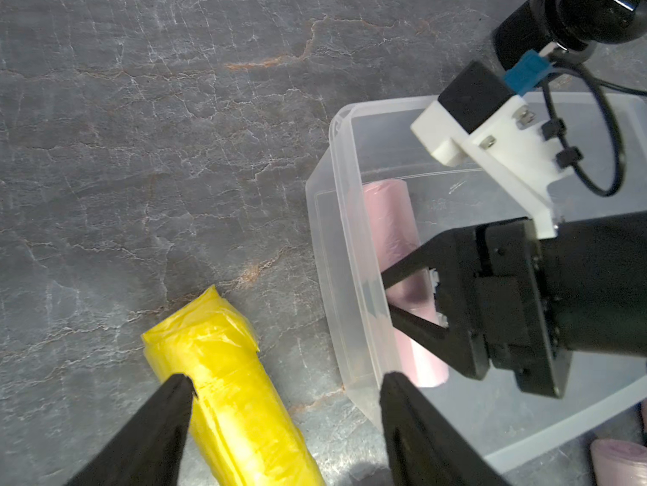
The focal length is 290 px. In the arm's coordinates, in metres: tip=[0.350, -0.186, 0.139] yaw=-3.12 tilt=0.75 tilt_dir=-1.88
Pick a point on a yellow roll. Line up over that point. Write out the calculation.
Yellow roll: at (236, 395)
Going straight down, the gripper lands at: (241, 348)
Gap right in the image ≈ -0.003 m
Gap up in the image ≈ -0.023 m
Image right, in the arm's axes = (cos(yaw), sin(yaw)) = (cos(-3.12), sin(-3.12)) = (-1.000, -0.022)
Image up, in the arm's axes = (-sin(yaw), cos(yaw)) = (0.022, -1.000)
Move = gap right × image right + gap up × image up = -0.003 × (-1.000, -0.022) + (-0.023) × (0.022, -1.000) = (0.002, 0.023) m
New position = tip + move = (0.350, -0.186) + (0.002, 0.023) = (0.352, -0.163) m
Distance to move = √(0.002² + 0.023²) = 0.023 m
Lined up before moving (within 0.02 m)? 0.023 ≥ 0.02, so no
